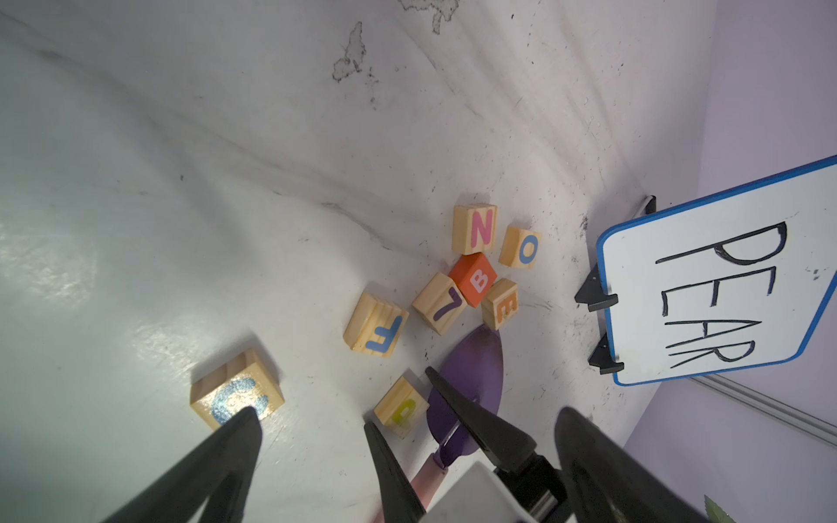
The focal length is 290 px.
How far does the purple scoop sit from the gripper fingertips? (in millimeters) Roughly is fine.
152
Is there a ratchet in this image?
No
